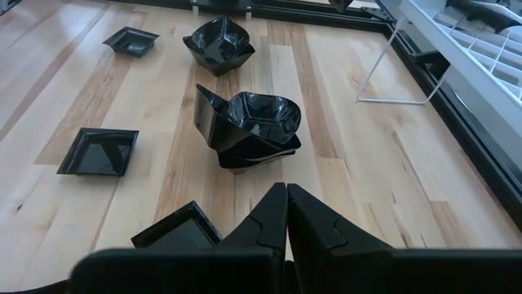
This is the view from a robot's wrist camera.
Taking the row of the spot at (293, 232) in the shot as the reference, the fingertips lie above it.
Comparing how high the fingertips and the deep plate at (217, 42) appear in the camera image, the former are lower.
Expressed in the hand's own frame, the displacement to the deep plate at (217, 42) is 8 centimetres to the left, 6 centimetres up and 34 centimetres forward.
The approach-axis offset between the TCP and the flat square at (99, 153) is 17 centimetres.
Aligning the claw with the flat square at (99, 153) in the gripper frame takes 19 centimetres to the left and 5 centimetres down.
